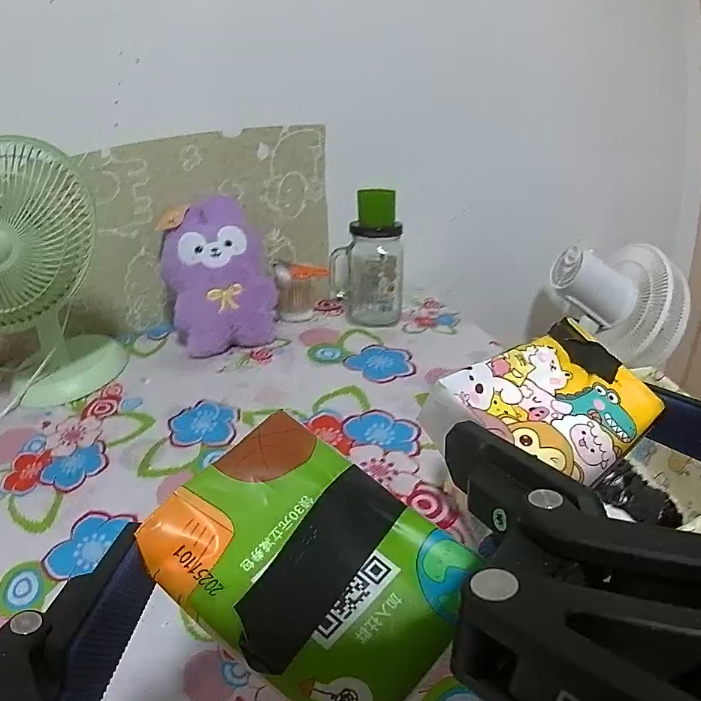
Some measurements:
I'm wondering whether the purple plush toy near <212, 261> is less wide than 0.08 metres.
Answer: No.
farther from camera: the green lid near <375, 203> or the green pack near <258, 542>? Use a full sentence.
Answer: Of the green lid near <375, 203> and the green pack near <258, 542>, the one farther from the camera is the green lid.
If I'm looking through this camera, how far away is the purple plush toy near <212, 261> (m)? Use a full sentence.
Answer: Along the camera's viewing axis, the purple plush toy near <212, 261> is 0.565 metres out.
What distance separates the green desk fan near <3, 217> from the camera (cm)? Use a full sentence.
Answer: The green desk fan near <3, 217> lies at roughly 35.1 centimetres from the camera.
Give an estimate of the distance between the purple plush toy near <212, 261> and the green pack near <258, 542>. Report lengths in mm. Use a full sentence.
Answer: distance from the purple plush toy near <212, 261> to the green pack near <258, 542> is roughly 524 millimetres
